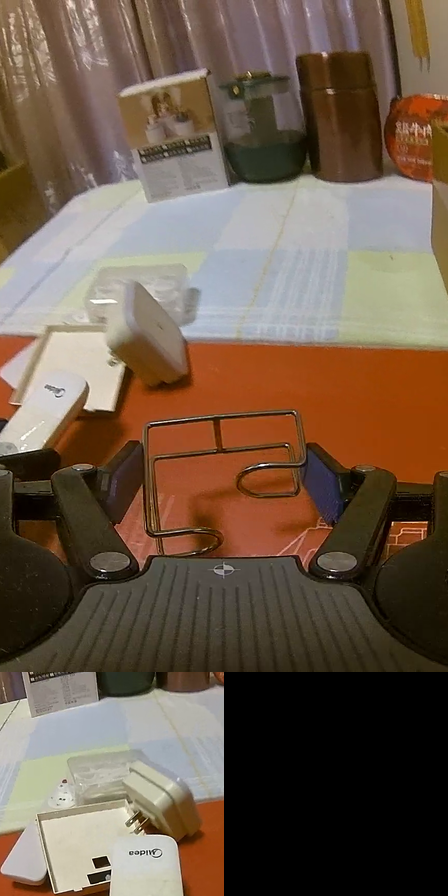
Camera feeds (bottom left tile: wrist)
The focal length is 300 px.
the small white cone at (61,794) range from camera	31 cm.
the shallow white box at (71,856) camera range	23 cm.
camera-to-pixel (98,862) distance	23 cm.
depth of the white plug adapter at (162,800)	22 cm.
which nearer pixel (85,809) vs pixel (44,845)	Pixel (44,845).
